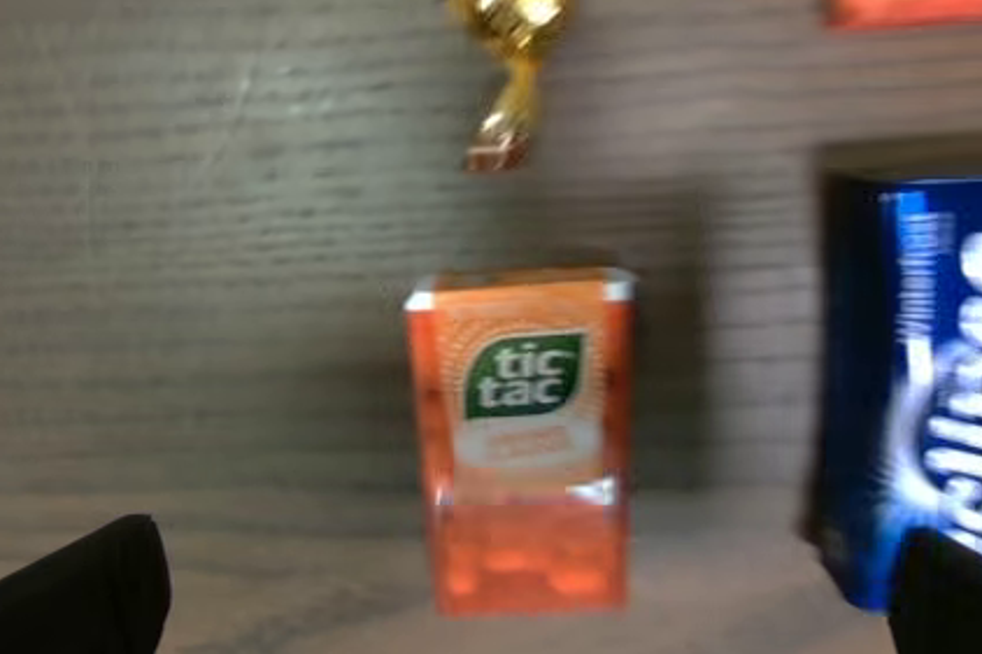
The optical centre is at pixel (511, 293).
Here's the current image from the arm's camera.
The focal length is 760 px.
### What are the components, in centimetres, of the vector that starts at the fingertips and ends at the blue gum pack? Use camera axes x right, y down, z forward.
(7.7, -1.6, 2.9)

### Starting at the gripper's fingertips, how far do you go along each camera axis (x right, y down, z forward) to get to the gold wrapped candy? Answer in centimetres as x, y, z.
(-0.2, -8.0, 1.8)

